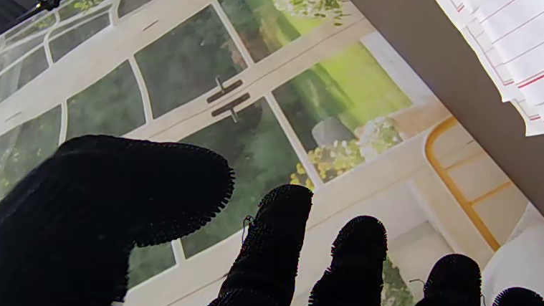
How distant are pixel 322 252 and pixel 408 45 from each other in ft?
1.03

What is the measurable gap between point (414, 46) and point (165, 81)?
1.510 ft

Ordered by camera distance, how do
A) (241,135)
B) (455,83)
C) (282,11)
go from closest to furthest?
1. (455,83)
2. (241,135)
3. (282,11)

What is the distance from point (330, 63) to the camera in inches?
25.75

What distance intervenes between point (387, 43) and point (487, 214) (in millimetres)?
324

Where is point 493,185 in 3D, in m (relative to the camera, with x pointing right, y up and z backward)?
(0.282, -0.042, -0.477)

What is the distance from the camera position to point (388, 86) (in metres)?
0.60

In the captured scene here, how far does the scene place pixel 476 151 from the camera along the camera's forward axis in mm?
504

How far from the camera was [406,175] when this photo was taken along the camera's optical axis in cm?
51.3

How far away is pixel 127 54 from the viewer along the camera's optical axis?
829 millimetres

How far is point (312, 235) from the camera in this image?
507 millimetres

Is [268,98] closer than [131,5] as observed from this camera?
Yes

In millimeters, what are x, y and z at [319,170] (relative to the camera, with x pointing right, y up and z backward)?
(68, -24, -552)

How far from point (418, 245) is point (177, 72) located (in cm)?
52.9

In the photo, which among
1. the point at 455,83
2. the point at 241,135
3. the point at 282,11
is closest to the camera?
the point at 455,83

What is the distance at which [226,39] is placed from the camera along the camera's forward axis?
2.504ft

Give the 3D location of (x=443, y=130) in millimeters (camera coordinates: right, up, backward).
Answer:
(242, 31, -531)

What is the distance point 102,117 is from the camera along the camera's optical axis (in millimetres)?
749

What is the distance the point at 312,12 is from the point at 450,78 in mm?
351

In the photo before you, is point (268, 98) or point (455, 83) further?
point (268, 98)

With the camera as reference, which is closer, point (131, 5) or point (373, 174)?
point (373, 174)

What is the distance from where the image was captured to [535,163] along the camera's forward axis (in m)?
0.38

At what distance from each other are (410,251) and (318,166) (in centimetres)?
16.8
